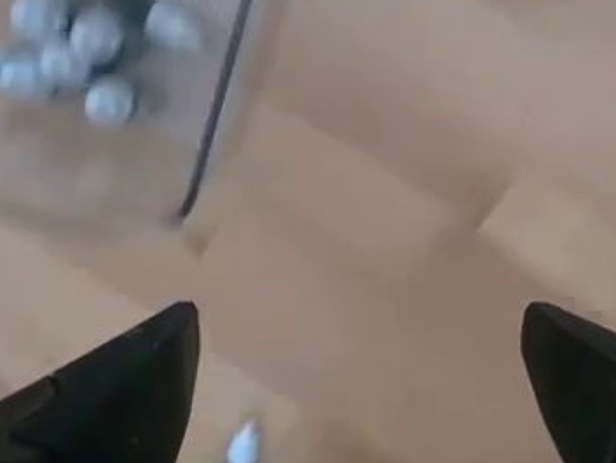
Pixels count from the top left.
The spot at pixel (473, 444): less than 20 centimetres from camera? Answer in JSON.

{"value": false}

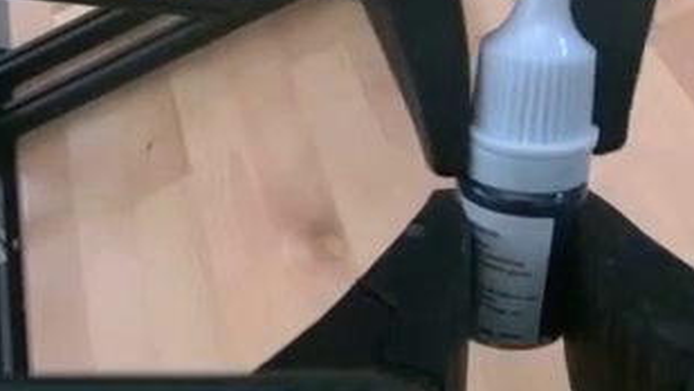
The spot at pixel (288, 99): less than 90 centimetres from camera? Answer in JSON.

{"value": true}

